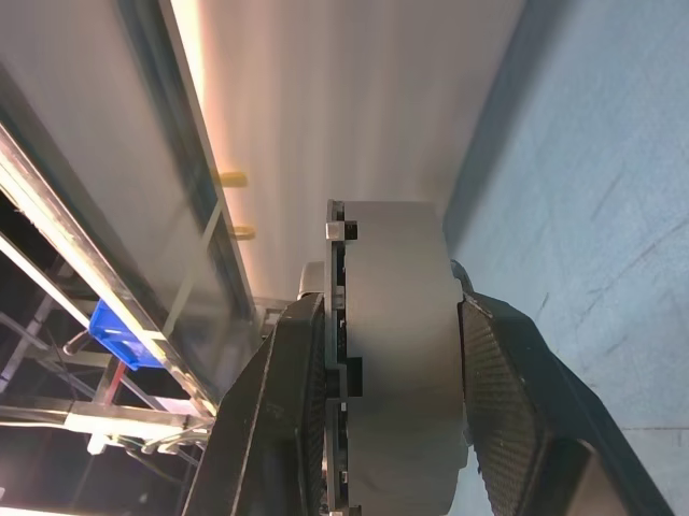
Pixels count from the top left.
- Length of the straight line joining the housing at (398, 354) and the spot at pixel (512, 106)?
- It comes to 44.8 cm.
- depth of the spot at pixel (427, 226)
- 10.7 cm from the camera.
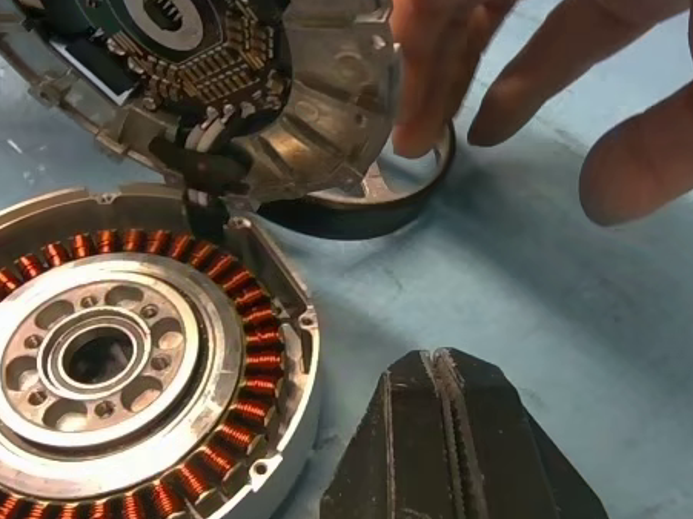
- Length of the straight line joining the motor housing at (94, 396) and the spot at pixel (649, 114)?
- It comes to 13.1 cm.
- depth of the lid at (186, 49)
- 12.0 cm from the camera.
